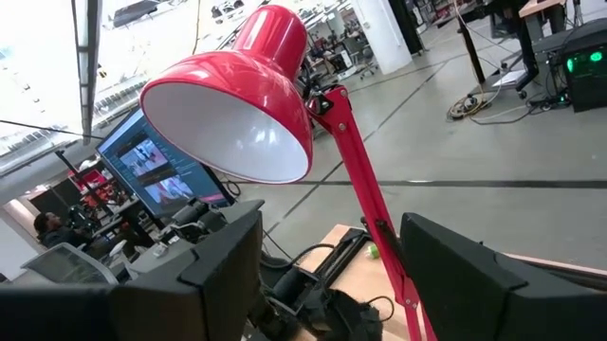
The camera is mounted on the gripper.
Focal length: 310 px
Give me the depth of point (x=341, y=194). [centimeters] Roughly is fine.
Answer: 346 cm
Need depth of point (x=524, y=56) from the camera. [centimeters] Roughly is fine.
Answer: 289 cm
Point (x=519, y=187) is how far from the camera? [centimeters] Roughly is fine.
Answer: 217 cm
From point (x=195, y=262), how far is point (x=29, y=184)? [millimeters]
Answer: 5858 mm
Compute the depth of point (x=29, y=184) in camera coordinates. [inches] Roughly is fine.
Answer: 173 in
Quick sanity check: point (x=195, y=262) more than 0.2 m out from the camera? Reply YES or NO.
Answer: NO
